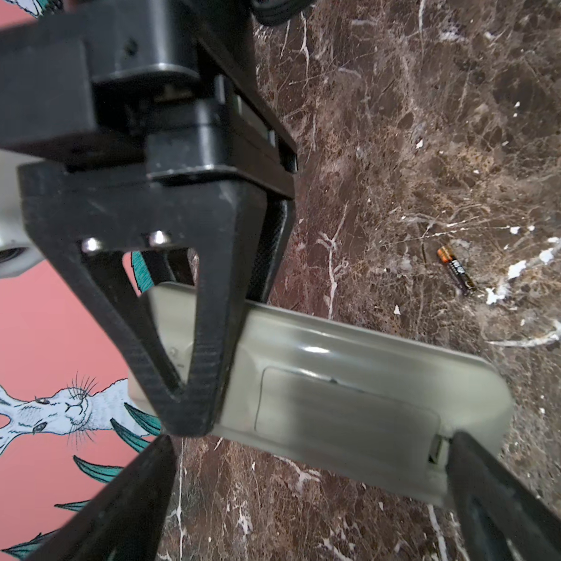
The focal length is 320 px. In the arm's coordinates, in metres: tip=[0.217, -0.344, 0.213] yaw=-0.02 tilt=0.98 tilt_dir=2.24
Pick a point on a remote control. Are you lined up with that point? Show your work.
Remote control: at (355, 403)
Going straight down, the gripper lands at: (326, 446)
Error right in the image ≈ 0.011 m
Error up in the image ≈ 0.013 m
Image right, in the arm's axes = (cos(yaw), sin(yaw)) = (cos(-0.02), sin(-0.02)) = (1.000, -0.020)
Image up, in the arm's axes = (-sin(yaw), cos(yaw)) = (0.020, 1.000)
Move = error right * image right + error up * image up = 0.011 * (1.000, -0.020) + 0.013 * (0.020, 1.000) = (0.011, 0.013) m
Goal = tip + move = (0.217, -0.344) + (0.011, 0.013) = (0.228, -0.331) m
Distance to move = sqrt(0.011^2 + 0.013^2) = 0.017 m
Lined up (within 0.02 m)? 0.017 < 0.02, so yes
